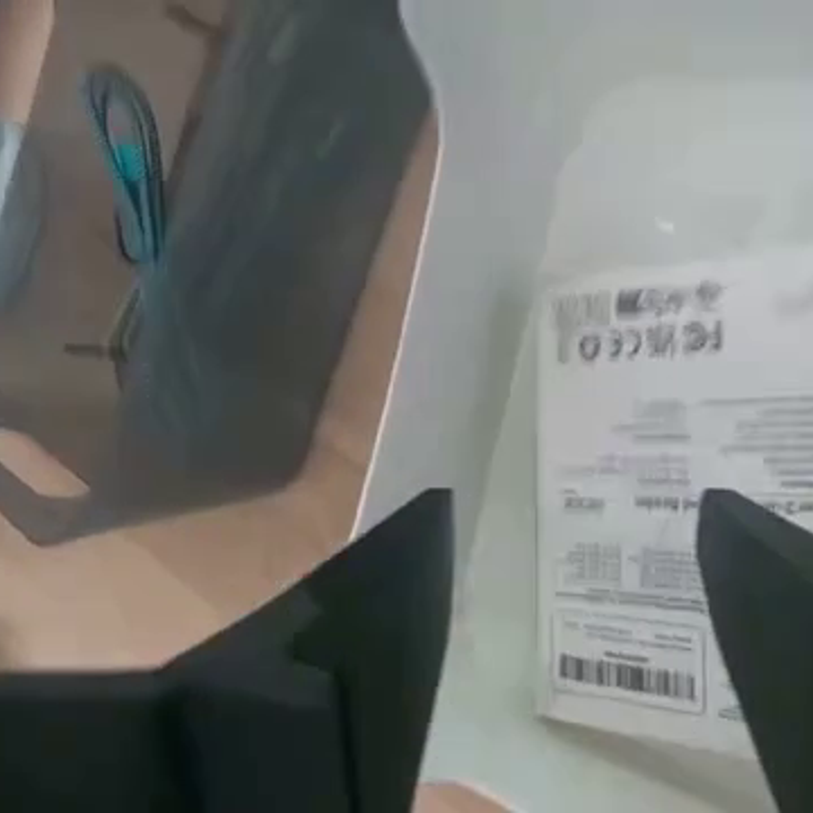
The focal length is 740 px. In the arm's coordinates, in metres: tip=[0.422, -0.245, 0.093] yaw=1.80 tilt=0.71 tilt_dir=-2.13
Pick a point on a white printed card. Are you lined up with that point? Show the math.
White printed card: pixel (635, 475)
Going straight down, the gripper lands at: (739, 514)
Offset right in the image ≈ -0.019 m
Offset up in the image ≈ 0.010 m
Image right, in the arm's axes = (cos(yaw), sin(yaw)) = (cos(1.80), sin(1.80)) = (-0.227, 0.974)
Image up, in the arm's axes = (-sin(yaw), cos(yaw)) = (-0.974, -0.227)
Move = offset right × image right + offset up × image up = -0.019 × (-0.227, 0.974) + 0.010 × (-0.974, -0.227) = (-0.005, -0.021) m
Goal = tip + move = (0.422, -0.245) + (-0.005, -0.021) = (0.417, -0.266) m
Length of the move = √((-0.005)² + (-0.021)²) = 0.022 m
Lined up (within 0.02 m)? 0.022 ≥ 0.02, so no
